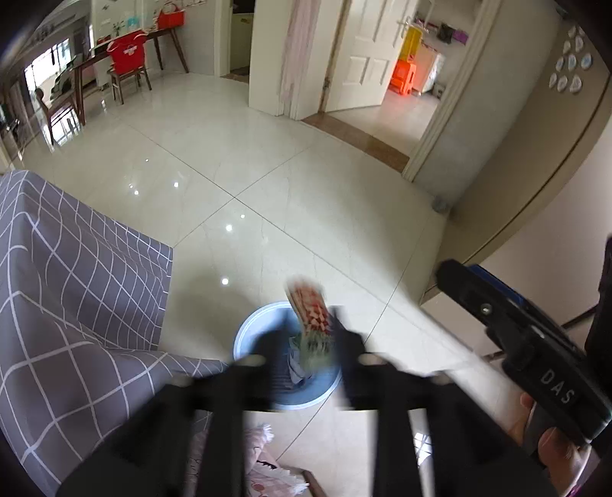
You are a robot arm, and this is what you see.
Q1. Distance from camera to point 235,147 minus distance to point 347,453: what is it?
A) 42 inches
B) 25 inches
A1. B

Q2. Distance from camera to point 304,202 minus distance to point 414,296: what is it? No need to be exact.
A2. 6 inches.

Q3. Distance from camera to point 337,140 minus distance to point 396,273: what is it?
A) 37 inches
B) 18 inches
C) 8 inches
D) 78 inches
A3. B

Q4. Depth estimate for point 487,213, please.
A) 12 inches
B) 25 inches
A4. B

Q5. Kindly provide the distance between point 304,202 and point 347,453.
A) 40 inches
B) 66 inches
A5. A

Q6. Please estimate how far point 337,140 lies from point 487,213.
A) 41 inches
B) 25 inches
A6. A

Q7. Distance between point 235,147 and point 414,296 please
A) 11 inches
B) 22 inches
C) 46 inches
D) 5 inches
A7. C

